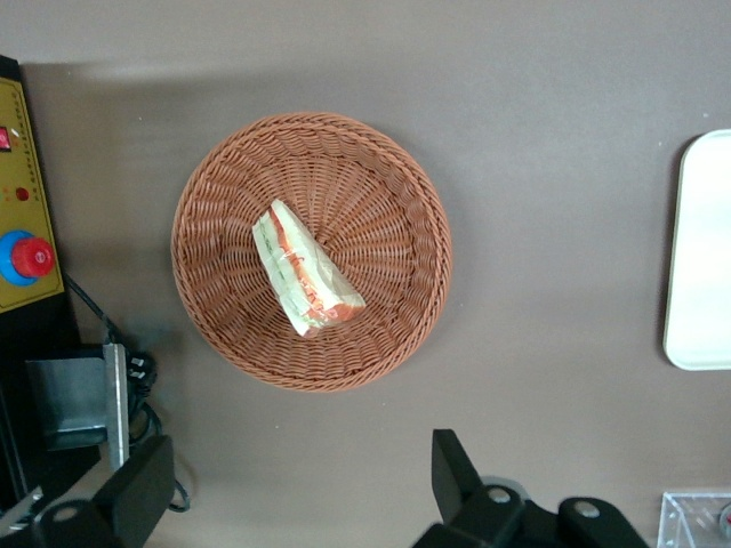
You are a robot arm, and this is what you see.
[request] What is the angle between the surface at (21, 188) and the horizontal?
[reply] About 89°
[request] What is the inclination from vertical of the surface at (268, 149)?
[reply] About 30°
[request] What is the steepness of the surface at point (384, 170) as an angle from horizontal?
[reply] About 65°
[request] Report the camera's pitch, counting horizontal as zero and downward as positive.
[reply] About 77°
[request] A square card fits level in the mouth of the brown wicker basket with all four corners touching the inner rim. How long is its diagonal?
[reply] About 27.5 cm
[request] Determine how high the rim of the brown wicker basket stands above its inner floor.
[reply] About 4.2 cm
